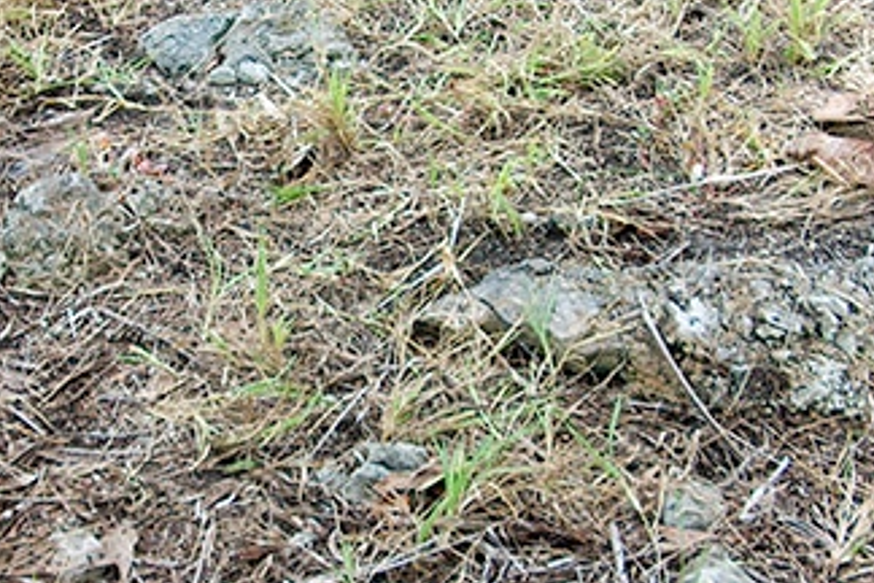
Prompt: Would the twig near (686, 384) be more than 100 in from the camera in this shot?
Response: No

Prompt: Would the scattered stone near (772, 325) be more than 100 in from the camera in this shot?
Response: No

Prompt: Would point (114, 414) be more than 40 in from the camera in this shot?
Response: Yes

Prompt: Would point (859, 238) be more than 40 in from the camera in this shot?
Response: Yes

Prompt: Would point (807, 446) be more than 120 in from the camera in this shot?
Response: No

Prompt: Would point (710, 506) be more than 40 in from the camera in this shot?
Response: Yes

